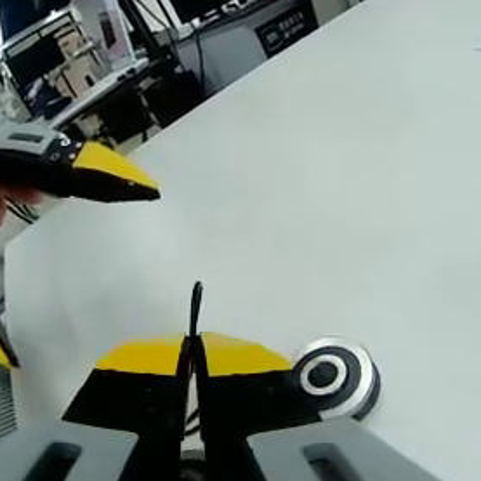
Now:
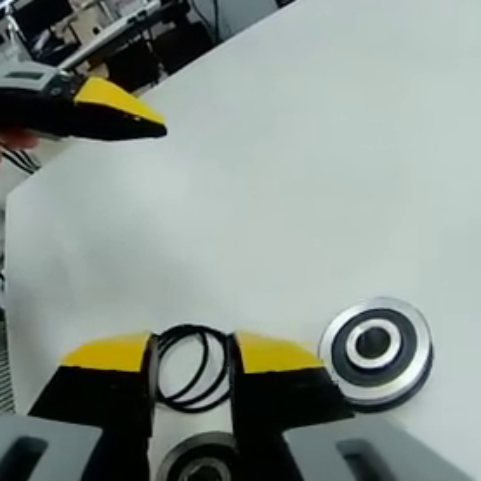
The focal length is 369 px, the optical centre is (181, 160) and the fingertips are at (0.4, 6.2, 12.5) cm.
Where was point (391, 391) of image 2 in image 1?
[338, 414]
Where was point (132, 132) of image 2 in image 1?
[128, 195]
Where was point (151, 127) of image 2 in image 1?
[145, 191]
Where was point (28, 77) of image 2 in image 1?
[29, 139]
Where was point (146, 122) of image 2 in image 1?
[140, 187]
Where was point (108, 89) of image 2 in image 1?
[104, 155]
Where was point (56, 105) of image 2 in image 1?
[56, 168]
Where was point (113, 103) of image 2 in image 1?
[109, 169]
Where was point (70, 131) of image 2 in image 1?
[70, 192]
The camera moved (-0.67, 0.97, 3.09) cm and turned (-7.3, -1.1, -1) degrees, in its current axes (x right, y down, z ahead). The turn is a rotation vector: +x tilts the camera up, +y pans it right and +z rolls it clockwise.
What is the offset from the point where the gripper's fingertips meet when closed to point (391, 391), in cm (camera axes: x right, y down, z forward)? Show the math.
In image 1: (338, 414)
Lens distortion: too large to triangulate
Depth ≈ 8.7 cm
Right of the camera ≈ 6.8 cm
Down from the camera ≈ 7.5 cm
Offset = (right, down, depth) − fingertips = (6.8, 7.5, 8.7) − (0.4, 6.2, 12.5) = (6.4, 1.3, -3.8) cm
Between the fingers? no
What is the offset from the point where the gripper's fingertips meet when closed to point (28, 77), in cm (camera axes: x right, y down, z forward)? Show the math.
In image 1: (29, 139)
Lens distortion: too large to triangulate
Depth ≈ 18.9 cm
Right of the camera ≈ -8.5 cm
Down from the camera ≈ -4.6 cm
Offset = (right, down, depth) − fingertips = (-8.5, -4.6, 18.9) − (0.4, 6.2, 12.5) = (-8.9, -10.8, 6.4) cm
Between the fingers? no
